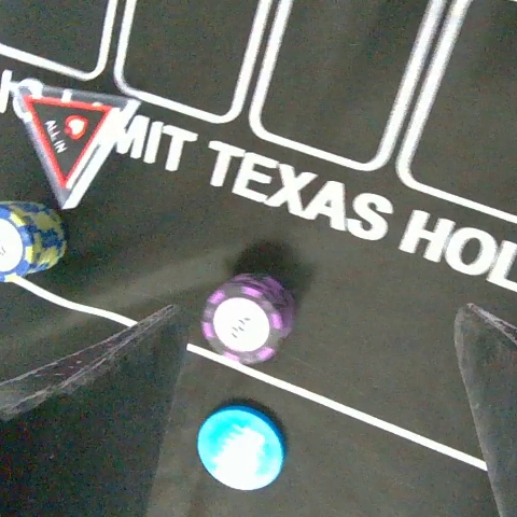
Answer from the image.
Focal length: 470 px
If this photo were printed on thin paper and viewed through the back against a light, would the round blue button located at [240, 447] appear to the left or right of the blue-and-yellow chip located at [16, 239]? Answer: left
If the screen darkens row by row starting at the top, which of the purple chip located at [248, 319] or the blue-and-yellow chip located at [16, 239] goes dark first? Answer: the blue-and-yellow chip
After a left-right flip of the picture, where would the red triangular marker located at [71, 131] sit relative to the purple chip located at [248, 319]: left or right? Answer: right
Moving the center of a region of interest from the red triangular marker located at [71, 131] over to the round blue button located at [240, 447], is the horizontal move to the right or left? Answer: right
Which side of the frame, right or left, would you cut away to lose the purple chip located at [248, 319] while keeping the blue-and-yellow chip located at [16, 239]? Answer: right
